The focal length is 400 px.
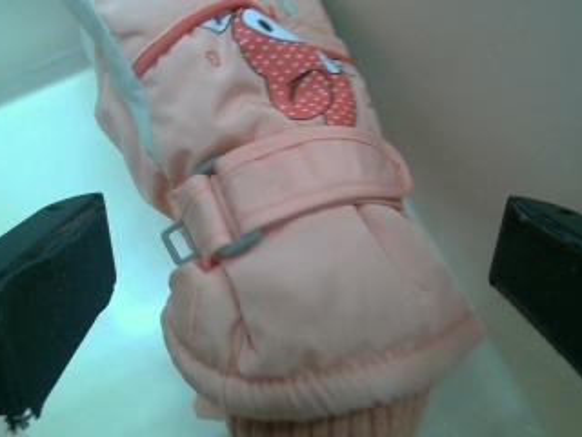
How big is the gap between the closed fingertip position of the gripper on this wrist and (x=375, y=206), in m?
0.018

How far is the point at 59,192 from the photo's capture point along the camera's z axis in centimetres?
19.9

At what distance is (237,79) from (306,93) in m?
0.021

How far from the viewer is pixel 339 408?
88mm

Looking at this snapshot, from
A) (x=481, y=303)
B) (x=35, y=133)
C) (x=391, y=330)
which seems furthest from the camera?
(x=35, y=133)

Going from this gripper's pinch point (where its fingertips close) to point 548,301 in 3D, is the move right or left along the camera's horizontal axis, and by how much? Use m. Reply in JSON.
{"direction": "right", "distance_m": 0.045}

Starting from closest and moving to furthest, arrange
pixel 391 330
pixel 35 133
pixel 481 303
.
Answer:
pixel 391 330, pixel 481 303, pixel 35 133

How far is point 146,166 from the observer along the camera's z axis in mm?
115

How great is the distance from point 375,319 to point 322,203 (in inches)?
1.19

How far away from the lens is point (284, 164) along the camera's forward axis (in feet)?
0.326

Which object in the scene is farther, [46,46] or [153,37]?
[46,46]

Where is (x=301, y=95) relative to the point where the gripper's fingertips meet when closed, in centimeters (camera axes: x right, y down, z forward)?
(-0.3, -3.7, 0.2)

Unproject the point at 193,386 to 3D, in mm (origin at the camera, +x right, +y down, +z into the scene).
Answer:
(-25, 43, 100)

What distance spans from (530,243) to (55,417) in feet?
0.643

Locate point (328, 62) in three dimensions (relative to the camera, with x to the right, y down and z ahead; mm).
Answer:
(11, -47, 120)

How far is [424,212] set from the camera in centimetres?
18.7

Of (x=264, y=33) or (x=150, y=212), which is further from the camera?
(x=150, y=212)

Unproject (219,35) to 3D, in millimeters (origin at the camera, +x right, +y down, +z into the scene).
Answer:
(-20, -51, 108)

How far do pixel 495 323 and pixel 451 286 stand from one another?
8.0cm

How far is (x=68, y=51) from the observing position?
21.6cm

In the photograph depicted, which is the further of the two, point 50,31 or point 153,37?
point 50,31

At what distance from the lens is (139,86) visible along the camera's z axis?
0.105 m

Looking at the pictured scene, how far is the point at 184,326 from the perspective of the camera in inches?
3.98

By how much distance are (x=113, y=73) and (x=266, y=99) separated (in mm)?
45

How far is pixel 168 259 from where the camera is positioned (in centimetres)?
19.0

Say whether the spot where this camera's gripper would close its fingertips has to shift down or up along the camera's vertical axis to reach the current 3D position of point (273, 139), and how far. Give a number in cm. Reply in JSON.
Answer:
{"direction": "up", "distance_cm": 2.2}

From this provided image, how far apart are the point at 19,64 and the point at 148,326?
0.528ft
